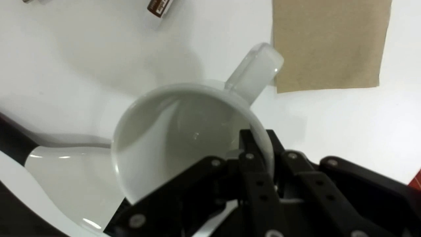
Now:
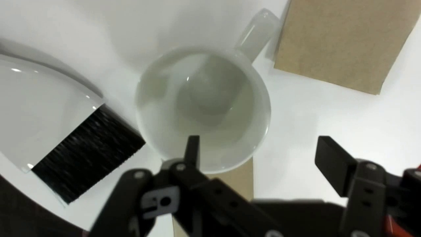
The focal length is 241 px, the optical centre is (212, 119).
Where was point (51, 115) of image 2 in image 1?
[105, 185]
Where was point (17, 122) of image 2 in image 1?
[80, 198]
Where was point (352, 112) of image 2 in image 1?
[360, 107]
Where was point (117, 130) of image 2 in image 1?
hidden
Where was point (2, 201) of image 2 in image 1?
out of view
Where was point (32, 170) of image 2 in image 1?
[104, 231]
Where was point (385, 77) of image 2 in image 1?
[379, 70]
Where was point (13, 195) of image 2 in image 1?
out of view
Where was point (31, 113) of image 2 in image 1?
[89, 187]
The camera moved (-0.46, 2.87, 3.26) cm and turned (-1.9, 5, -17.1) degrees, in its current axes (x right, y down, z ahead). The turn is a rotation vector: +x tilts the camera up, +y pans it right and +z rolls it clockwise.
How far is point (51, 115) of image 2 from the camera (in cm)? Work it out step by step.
In image 1: (105, 185)
Lens distortion: small
Corrected for the turn = (105, 185) rotated by (1.9, -5, 17.1) degrees = (65, 141)
Shift in y = 141 - 115 = 26 px
Pixels from centre = 141 - 119 = 22 px
Depth = (focal length · move down - pixels from centre · move ahead) / shift = (241 · 2.87 - 22 · 3.26) / 26 = (691.67 - 71.72) / 26 = 619.95 / 26 = 23.8 cm
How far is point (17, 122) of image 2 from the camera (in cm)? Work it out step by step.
In image 1: (80, 198)
Lens distortion: small
Corrected for the turn = (80, 198) rotated by (1.9, -5, 17.1) degrees = (35, 146)
Shift in y = 146 - 122 = 24 px
Pixels from centre = 146 - 119 = 27 px
Depth = (focal length · move down - pixels from centre · move ahead) / shift = (241 · 2.87 - 27 · 3.26) / 24 = (691.67 - 88.02) / 24 = 603.65 / 24 = 25.2 cm
